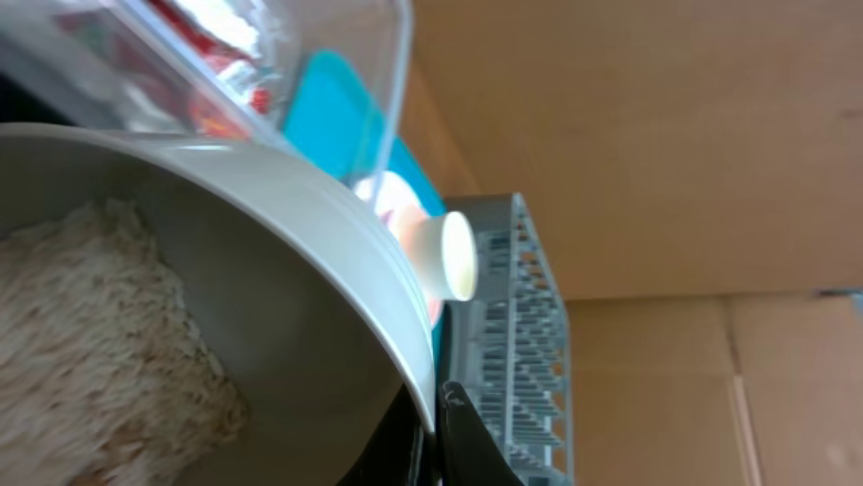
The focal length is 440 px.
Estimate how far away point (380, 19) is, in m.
0.30
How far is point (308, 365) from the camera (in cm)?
14.4
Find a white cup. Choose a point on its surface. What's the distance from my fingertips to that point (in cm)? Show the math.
Where the fingertips would meet: at (428, 399), depth ≈ 9.5 cm
White cup: at (438, 243), depth ≈ 34.5 cm
Forward = object depth − fingertip depth = 34.5 − 9.5 = 25.0 cm
Right of the fingertips ≈ 0.5 cm
Down from the fingertips ≈ -3.4 cm
Straight-line distance = √(forward² + right² + down²) = √(25.0² + 0.5² + (-3.4)²) = 25.2 cm
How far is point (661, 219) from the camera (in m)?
0.82
